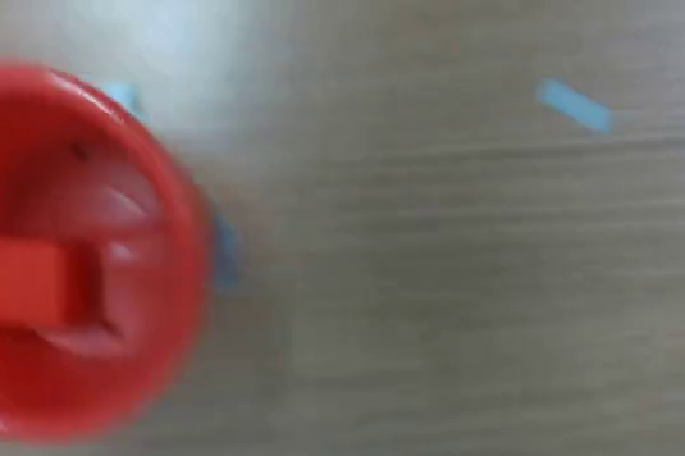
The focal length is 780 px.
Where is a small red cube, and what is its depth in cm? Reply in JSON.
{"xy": [37, 282], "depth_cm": 24.8}
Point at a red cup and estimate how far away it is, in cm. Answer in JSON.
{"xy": [17, 153], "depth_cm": 25.2}
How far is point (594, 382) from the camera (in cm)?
27.0
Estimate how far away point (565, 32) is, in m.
0.253
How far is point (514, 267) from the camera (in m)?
0.266
